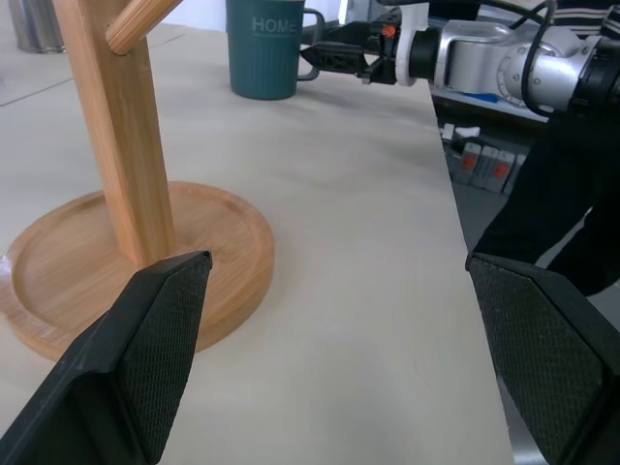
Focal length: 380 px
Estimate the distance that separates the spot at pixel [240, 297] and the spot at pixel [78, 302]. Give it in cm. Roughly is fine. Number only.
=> 7
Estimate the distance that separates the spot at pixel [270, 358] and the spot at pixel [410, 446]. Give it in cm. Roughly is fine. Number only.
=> 7
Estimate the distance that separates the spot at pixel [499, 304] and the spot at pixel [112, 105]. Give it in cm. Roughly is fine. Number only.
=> 14
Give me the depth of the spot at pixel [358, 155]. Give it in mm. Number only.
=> 341
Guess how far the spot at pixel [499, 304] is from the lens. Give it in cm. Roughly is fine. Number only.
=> 9
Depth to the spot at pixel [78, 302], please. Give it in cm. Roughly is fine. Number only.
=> 17
